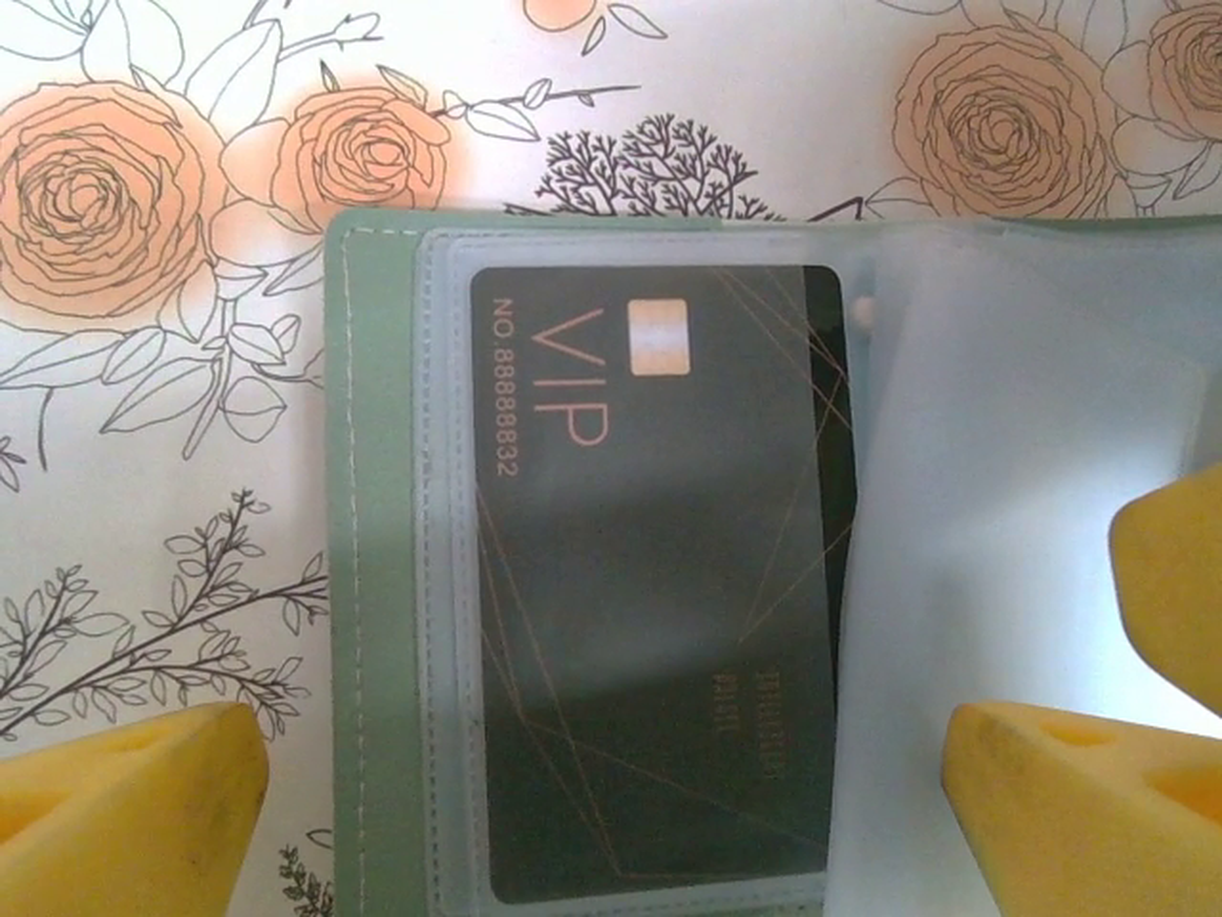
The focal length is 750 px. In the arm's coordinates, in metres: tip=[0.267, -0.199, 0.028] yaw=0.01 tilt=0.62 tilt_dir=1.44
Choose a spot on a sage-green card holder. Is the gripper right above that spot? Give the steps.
Sage-green card holder: pixel (373, 574)
Where the gripper would land: (627, 723)
Error right in the picture ≈ -0.034 m
Error up in the picture ≈ 0.020 m
Picture right, in the arm's axes = (cos(yaw), sin(yaw)) = (cos(0.01), sin(0.01)) = (1.000, 0.010)
Picture up, in the arm's axes = (-sin(yaw), cos(yaw)) = (-0.010, 1.000)
Move = error right · picture right + error up · picture up = -0.034 · (1.000, 0.010) + 0.020 · (-0.010, 1.000) = (-0.034, 0.020) m
New position = tip + move = (0.267, -0.199) + (-0.034, 0.020) = (0.233, -0.179) m
Distance to move = √((-0.034)² + 0.020²) = 0.039 m
Lined up (within 0.02 m)? 0.039 ≥ 0.02, so no
